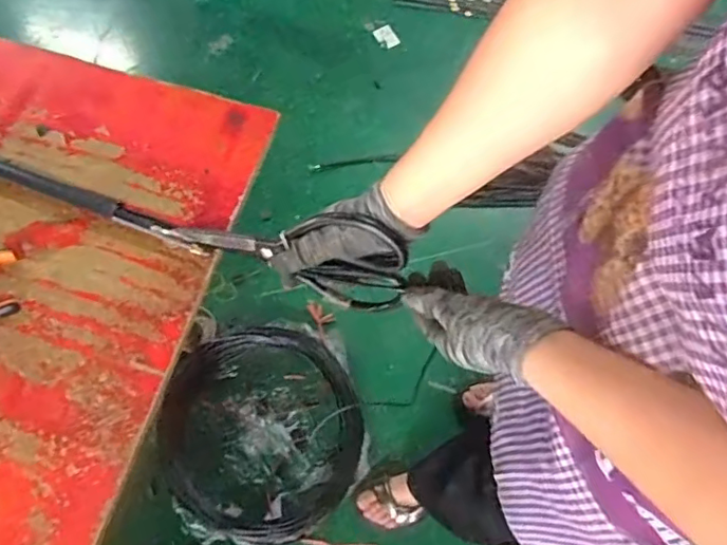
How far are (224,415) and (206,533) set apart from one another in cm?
23.1

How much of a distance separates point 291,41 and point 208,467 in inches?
42.69

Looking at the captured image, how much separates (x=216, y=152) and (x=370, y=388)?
77.7 centimetres

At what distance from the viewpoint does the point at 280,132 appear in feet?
4.785

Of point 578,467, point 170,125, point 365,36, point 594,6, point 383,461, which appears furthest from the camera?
point 365,36

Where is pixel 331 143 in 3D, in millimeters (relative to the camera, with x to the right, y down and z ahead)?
(-80, -314, 1467)

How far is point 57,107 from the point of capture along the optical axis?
2.052ft

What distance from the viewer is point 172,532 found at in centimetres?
121.8

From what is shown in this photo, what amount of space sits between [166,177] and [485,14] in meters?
1.286

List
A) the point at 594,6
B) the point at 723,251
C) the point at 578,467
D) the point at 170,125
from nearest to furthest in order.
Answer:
1. the point at 723,251
2. the point at 594,6
3. the point at 578,467
4. the point at 170,125

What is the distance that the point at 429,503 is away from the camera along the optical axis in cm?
114.8

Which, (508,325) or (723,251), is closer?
(723,251)

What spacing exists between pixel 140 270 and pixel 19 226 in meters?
0.133

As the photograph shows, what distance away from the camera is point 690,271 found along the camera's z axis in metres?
0.298

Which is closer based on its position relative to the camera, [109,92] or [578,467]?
[578,467]

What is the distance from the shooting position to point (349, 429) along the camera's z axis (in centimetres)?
126.5

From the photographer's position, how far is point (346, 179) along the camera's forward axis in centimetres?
148.4

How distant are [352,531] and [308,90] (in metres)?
1.030

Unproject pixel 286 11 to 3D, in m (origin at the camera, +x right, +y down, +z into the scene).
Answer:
(-0.211, -0.715, 1.639)

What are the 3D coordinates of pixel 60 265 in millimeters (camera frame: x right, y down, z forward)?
(-288, -7, 560)

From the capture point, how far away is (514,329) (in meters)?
0.431

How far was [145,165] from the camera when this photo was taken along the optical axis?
60.6cm

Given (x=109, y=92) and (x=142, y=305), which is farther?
(x=109, y=92)
